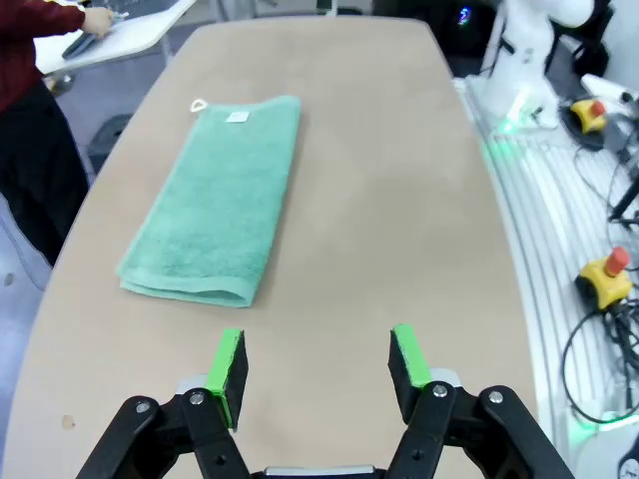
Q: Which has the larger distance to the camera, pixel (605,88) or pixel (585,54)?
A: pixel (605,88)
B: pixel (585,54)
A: B: pixel (585,54)
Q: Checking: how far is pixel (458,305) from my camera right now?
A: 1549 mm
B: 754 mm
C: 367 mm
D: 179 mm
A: C: 367 mm
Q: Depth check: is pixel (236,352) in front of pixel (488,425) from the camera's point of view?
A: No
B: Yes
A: A: No
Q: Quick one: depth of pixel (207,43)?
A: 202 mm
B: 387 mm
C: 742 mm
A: C: 742 mm
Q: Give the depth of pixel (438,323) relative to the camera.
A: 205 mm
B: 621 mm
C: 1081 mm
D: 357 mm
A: D: 357 mm
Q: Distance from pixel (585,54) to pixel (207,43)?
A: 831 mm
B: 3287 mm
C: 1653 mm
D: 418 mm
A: B: 3287 mm
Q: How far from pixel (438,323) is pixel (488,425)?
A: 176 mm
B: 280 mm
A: B: 280 mm
